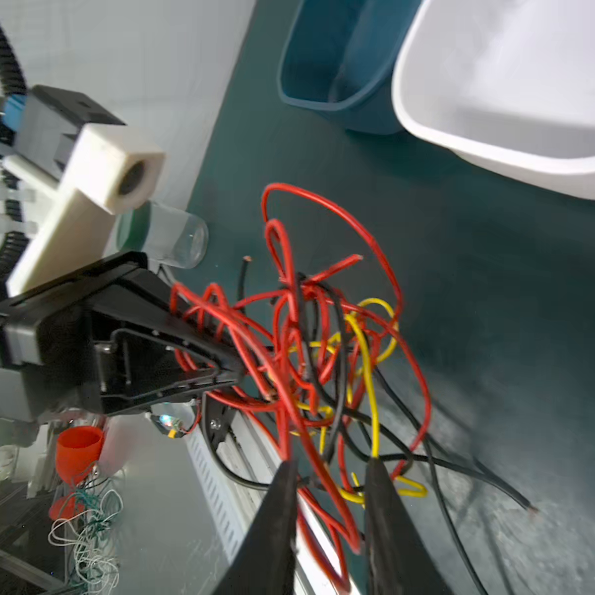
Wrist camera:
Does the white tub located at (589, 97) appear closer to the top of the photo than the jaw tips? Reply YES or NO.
YES
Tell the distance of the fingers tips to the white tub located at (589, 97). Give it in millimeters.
229
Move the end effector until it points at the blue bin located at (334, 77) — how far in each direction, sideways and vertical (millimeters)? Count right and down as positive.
[10, -113]
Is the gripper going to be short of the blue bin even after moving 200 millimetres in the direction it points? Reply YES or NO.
YES
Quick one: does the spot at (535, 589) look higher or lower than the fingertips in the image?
lower
